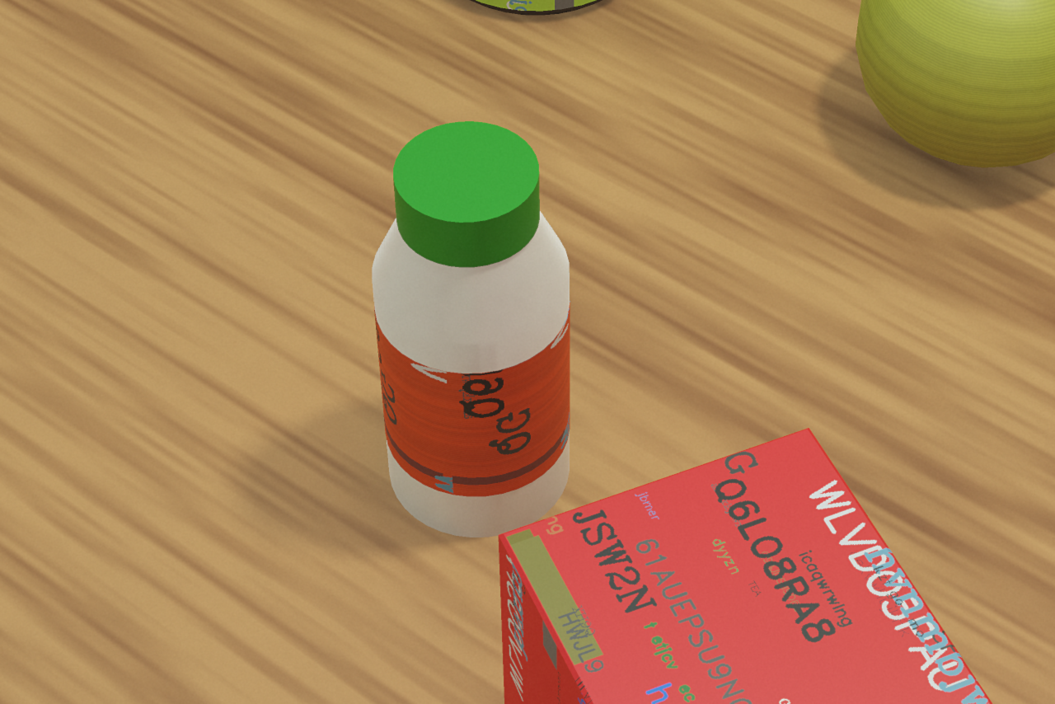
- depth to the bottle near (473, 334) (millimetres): 492
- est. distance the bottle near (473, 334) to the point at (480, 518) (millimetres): 61
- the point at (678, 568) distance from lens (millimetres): 439
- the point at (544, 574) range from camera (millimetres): 438
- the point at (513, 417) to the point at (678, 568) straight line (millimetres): 85
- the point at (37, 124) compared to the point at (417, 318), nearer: point at (417, 318)
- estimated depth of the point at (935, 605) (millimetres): 528
